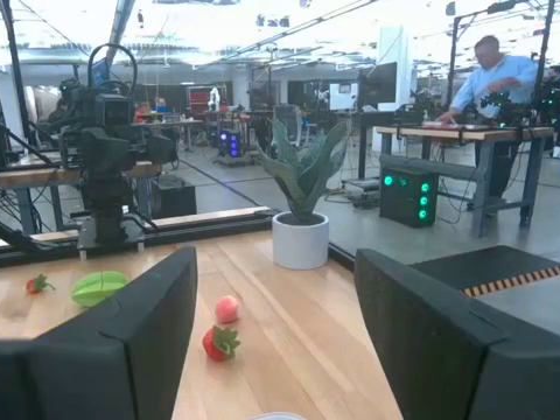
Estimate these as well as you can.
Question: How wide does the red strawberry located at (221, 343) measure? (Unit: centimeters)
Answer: 3.4 centimeters

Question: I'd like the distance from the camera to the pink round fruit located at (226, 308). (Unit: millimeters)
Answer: 476 millimeters

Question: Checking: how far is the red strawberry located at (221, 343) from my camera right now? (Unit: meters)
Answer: 0.399 meters

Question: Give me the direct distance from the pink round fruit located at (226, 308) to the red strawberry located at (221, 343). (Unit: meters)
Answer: 0.078 meters

